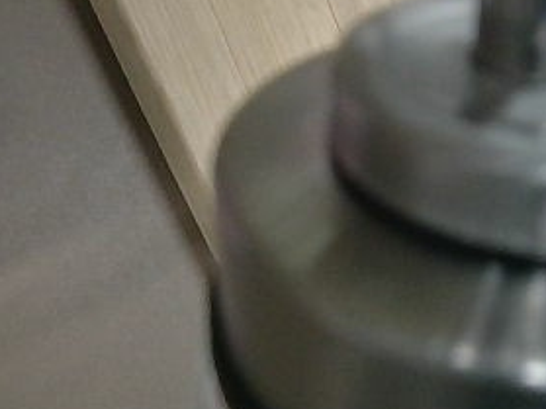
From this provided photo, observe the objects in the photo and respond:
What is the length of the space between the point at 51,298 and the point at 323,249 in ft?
0.62

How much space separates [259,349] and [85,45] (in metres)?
0.20

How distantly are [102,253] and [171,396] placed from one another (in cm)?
6.5

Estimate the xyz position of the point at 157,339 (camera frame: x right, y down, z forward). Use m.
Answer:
(-0.045, 0.053, 0.365)

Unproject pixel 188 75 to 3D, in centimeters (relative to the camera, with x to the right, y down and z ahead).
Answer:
(-3.3, -5.1, 36.1)

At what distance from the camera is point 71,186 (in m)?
0.34

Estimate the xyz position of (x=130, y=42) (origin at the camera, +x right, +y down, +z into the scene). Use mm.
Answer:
(-53, -61, 348)

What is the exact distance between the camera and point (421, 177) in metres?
0.16

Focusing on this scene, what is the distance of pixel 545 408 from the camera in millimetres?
150

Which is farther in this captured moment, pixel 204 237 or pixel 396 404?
pixel 204 237

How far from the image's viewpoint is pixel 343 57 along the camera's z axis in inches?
7.41

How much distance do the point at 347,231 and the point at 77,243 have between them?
0.19 m

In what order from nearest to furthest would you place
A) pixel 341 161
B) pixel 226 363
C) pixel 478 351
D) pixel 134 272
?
pixel 478 351, pixel 341 161, pixel 226 363, pixel 134 272

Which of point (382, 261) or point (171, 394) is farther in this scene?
point (171, 394)

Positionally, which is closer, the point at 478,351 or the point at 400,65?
the point at 478,351

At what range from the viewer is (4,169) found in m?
0.33

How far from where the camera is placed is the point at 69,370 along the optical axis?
339 mm

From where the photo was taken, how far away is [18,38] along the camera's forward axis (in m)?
0.33

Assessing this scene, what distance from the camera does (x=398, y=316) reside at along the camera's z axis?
0.518 feet

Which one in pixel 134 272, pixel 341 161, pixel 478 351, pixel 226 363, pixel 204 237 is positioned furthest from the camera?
pixel 204 237

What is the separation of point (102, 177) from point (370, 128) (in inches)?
7.92

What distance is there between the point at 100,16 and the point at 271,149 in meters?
0.18

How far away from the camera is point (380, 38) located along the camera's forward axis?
0.620ft
